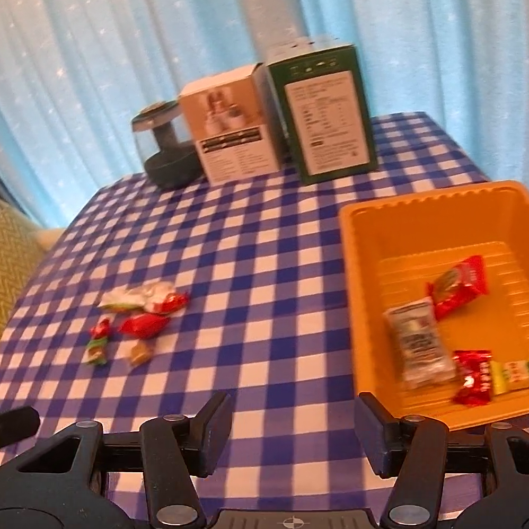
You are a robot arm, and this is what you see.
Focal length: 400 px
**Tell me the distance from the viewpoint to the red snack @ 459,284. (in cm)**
Around 33.6 cm.

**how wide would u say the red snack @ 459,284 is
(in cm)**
I'd say 3.5 cm.

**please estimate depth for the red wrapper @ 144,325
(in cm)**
About 43.2 cm.

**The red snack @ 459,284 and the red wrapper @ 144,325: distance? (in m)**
Roughly 0.335 m in a straight line.

